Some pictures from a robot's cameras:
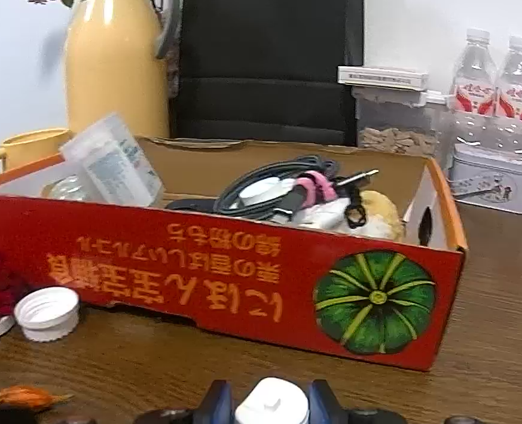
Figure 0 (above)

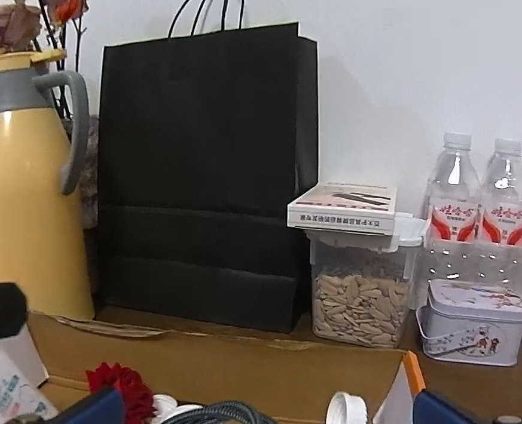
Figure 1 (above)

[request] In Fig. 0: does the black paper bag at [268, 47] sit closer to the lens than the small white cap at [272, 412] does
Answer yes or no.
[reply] No.
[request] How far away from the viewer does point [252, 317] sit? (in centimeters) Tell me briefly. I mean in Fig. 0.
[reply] Point [252, 317] lies at roughly 23 cm from the camera.
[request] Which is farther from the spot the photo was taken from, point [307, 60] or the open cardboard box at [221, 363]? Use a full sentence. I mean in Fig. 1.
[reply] Between point [307, 60] and the open cardboard box at [221, 363], the greater distance from the camera belongs to point [307, 60].
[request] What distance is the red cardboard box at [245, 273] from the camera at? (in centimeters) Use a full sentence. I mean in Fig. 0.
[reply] The depth at the red cardboard box at [245, 273] is 22 cm.
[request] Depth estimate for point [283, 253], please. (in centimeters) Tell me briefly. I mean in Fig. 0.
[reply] The picture puts point [283, 253] at a depth of 21 cm.
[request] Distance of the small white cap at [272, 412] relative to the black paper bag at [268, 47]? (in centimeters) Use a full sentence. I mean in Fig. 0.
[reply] The black paper bag at [268, 47] and the small white cap at [272, 412] are 54 cm apart.
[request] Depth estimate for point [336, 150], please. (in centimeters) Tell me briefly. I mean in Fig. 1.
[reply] Point [336, 150] lies at roughly 55 cm from the camera.
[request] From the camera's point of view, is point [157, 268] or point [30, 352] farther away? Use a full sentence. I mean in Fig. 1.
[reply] Comparing point [157, 268] and point [30, 352], the more distant object is point [157, 268].
